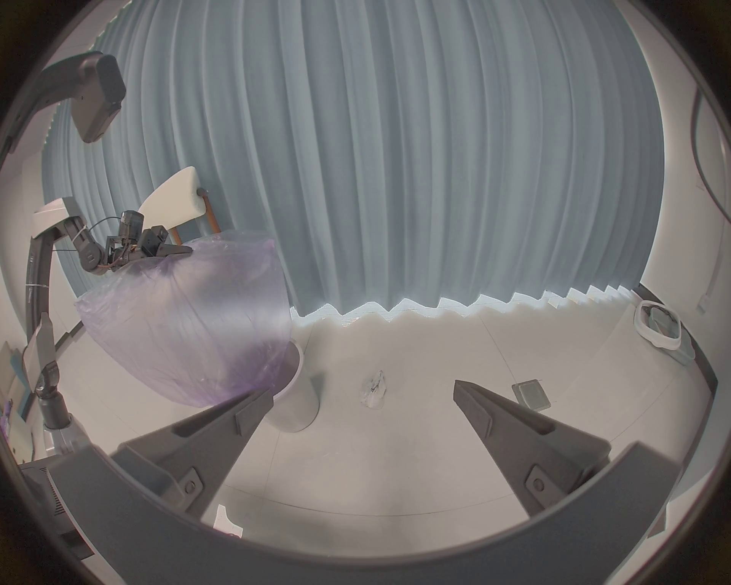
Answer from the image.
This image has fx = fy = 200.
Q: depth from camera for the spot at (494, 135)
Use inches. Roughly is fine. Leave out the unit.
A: 20
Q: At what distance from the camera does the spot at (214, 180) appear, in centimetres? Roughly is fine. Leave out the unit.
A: 60
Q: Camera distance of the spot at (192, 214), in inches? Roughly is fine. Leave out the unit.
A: 23
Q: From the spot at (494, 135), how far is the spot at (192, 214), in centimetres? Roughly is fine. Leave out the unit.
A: 116
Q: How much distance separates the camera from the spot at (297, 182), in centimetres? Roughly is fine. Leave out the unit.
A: 68
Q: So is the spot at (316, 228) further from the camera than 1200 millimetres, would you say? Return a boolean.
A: false
